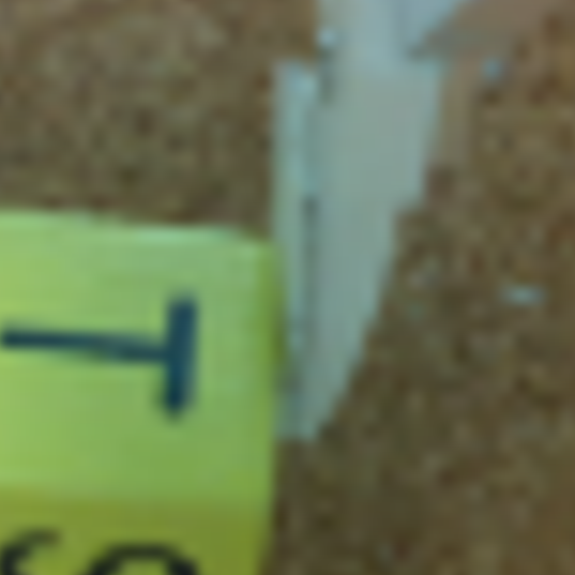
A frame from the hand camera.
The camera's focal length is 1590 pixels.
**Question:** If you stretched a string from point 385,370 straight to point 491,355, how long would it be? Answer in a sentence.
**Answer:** As the crow flies, point 385,370 to point 491,355 is 1.5cm.

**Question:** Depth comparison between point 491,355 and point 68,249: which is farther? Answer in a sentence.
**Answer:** Comparing how far point 491,355 and point 68,249 are from the camera, the farther is point 491,355.

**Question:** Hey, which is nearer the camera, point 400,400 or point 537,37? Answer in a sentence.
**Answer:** Between point 400,400 and point 537,37, the one that comes first in depth is point 400,400.

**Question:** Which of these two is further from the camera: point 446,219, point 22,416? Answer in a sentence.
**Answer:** Checking point 446,219 against point 22,416, the farther from the camera turns out to be point 446,219.

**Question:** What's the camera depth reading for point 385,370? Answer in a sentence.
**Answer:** Relative to the camera, point 385,370 sits at a depth of 22.3cm.

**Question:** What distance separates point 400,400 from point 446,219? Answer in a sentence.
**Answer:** The 3D distance between point 400,400 and point 446,219 comes to 3.4cm.

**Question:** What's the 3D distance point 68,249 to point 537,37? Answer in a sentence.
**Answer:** distance from point 68,249 to point 537,37 is roughly 11.6cm

